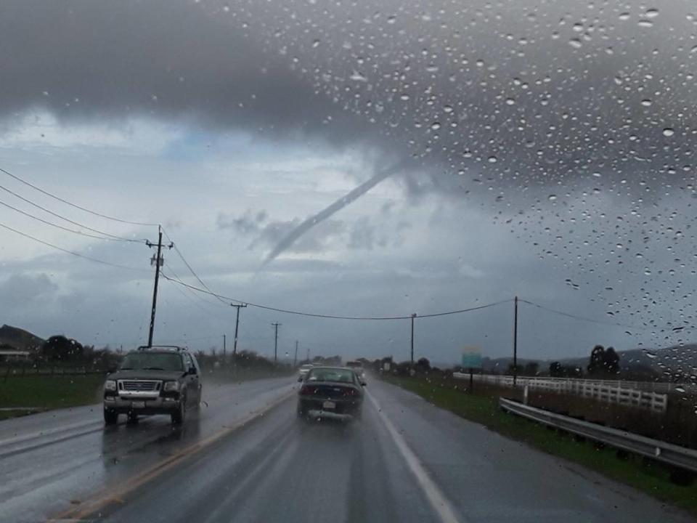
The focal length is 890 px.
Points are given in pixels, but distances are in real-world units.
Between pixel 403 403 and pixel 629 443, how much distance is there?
20.4 meters

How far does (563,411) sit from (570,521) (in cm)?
1276

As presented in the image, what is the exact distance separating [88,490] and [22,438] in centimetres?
643

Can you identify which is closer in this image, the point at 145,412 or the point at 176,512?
the point at 176,512

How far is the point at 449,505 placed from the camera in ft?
33.2

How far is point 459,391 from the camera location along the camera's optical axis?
1907 inches

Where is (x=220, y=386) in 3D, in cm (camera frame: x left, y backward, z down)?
(737, -5100, 716)

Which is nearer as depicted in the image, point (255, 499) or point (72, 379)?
point (255, 499)

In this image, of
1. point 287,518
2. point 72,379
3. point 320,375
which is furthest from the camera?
point 72,379

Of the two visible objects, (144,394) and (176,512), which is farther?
(144,394)

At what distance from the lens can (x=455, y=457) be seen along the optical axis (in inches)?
602

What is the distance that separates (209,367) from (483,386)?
3132cm

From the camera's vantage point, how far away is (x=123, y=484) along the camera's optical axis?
35.3 ft

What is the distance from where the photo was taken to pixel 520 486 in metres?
12.0

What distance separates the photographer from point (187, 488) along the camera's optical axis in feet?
34.9

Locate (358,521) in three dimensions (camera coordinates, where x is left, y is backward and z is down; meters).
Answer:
(-0.10, -9.05, 2.66)

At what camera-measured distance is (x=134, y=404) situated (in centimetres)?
1931

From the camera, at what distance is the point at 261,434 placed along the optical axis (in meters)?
18.3

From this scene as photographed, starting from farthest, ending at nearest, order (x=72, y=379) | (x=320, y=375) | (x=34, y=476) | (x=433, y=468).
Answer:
(x=72, y=379) → (x=320, y=375) → (x=433, y=468) → (x=34, y=476)

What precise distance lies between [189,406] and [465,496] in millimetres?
11553

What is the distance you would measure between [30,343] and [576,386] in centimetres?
4900

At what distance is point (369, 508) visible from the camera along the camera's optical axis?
986cm

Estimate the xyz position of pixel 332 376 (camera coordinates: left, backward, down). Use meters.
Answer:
(0.42, -23.75, 3.08)
